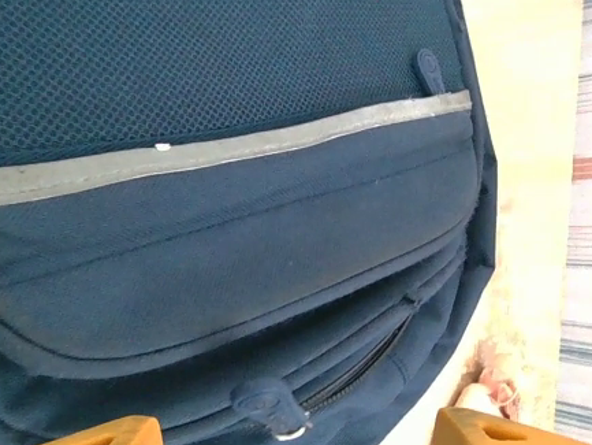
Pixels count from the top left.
The scene depth at the spot at pixel [234, 381] is 14 cm.
Between the spot at pixel [234, 381] and the spot at pixel [268, 154], the distance is 7 cm.
Measured from the camera, the spot at pixel [268, 154] is 16 cm away.
Out of the spot at pixel [47, 37] and the spot at pixel [63, 444], the one further from the camera is the spot at pixel [47, 37].
For the spot at pixel [286, 288] versus the spot at pixel [342, 65], closer to the camera is the spot at pixel [286, 288].
In this image, the depth of the spot at pixel [312, 3] is roughly 20 cm.
